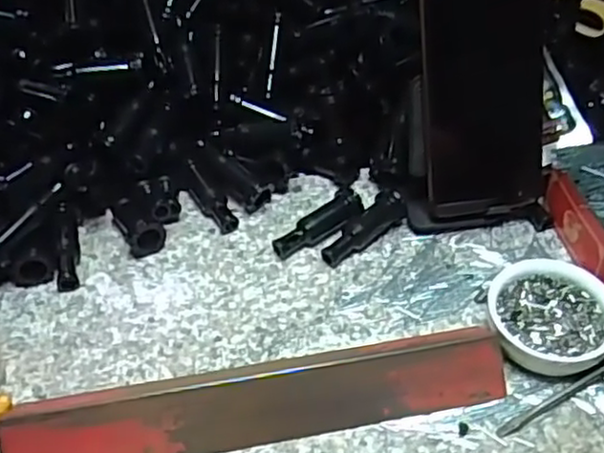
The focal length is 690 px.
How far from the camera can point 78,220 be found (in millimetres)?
491

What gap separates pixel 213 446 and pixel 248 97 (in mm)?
264

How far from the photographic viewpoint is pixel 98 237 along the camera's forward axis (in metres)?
0.483

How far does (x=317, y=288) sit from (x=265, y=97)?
166mm

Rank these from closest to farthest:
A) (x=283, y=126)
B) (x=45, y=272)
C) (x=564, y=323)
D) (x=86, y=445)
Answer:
(x=86, y=445) → (x=564, y=323) → (x=45, y=272) → (x=283, y=126)

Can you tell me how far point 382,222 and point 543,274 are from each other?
113 millimetres

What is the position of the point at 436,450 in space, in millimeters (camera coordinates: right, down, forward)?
(70, 116, 359)

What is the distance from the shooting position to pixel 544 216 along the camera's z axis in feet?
1.541

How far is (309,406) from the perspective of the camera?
0.370m

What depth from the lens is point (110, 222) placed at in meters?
0.495

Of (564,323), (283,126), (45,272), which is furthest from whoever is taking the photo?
(283,126)

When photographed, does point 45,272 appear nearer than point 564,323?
No

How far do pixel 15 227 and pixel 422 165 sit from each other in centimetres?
26.1

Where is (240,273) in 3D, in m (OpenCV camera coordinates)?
(-0.040, 0.031, 0.453)

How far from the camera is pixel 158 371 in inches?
15.78

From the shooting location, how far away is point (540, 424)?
0.367 m

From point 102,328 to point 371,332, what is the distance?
0.161m

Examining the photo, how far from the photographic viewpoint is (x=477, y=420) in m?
0.371

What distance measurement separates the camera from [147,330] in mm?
423

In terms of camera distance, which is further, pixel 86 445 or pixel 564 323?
pixel 564 323

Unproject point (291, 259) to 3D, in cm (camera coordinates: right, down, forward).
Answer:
(-0.6, 2.2, 46.1)

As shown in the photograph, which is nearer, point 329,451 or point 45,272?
point 329,451

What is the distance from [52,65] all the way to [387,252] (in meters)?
0.268
